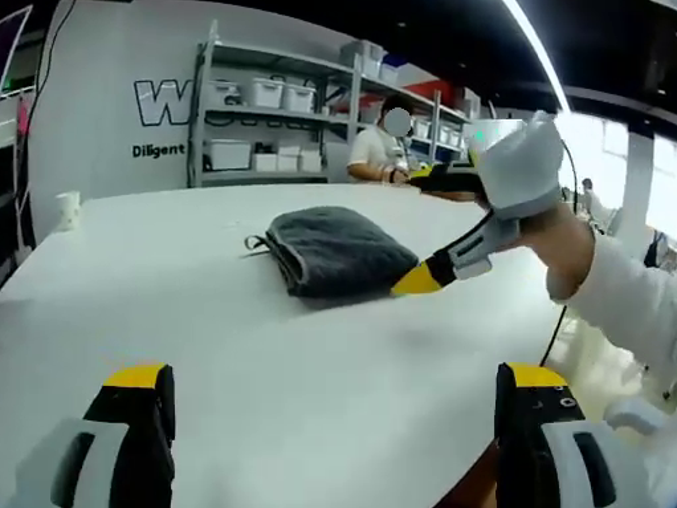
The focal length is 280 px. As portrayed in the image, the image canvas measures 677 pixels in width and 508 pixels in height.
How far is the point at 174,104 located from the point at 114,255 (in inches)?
97.57

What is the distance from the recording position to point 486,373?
21.3 cm

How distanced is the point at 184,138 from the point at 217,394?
2.748 meters

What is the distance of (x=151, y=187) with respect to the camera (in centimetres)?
217.3

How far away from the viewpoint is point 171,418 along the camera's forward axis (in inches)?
3.07

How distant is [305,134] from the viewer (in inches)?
120.37

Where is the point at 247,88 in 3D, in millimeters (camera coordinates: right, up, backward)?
(-764, 1390, -1978)

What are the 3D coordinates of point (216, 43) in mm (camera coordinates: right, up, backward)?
(-942, 1635, -1575)

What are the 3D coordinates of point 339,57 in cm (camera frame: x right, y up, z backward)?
(3.1, 242.6, -287.3)

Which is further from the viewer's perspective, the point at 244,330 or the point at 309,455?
the point at 244,330

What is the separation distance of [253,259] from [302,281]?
14.4 centimetres

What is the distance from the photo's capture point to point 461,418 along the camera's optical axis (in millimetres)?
167

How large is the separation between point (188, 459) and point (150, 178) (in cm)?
274.8

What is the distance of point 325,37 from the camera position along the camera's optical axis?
2.753m

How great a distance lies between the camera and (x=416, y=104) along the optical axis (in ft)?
11.308

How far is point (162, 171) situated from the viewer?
7.197 feet

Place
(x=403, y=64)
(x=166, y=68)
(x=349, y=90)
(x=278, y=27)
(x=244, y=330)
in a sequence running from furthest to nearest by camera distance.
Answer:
(x=403, y=64) → (x=349, y=90) → (x=278, y=27) → (x=166, y=68) → (x=244, y=330)

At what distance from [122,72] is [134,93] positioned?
27.2 centimetres

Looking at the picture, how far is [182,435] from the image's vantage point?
0.428 ft

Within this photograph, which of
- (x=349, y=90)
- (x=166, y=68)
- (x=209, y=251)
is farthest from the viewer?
(x=349, y=90)

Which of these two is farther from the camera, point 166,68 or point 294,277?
point 166,68

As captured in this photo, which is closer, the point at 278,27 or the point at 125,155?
the point at 125,155

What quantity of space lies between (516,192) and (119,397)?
25.1 centimetres
